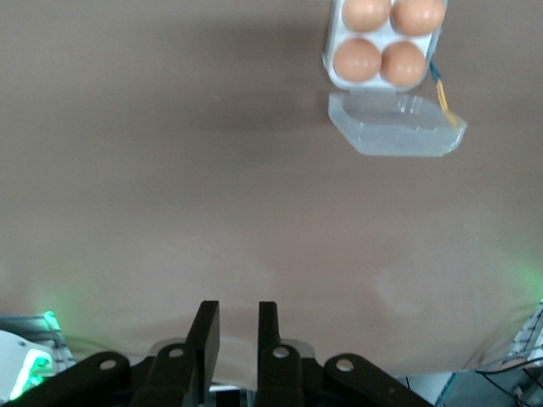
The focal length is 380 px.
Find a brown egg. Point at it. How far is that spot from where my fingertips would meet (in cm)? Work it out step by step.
Where the fingertips would meet: pixel (238, 324), depth ≈ 16.4 cm
Brown egg: pixel (366, 10), depth ≈ 32.9 cm
Ahead = object depth − fingertip depth = 32.9 − 16.4 = 16.5 cm
Right of the fingertips ≈ 10.2 cm
Down from the fingertips ≈ -21.3 cm
Distance = √(ahead² + right² + down²) = √(16.5² + 10.2² + (-21.3)²) = 28.8 cm
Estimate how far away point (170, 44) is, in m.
0.37
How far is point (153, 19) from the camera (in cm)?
35.2
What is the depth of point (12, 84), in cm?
37.1
